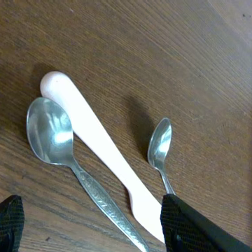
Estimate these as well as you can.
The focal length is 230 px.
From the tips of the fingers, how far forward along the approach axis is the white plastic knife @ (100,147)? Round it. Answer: About 6 centimeters
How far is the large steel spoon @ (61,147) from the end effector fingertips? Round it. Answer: About 4 centimeters
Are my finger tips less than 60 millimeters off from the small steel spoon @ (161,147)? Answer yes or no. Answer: No
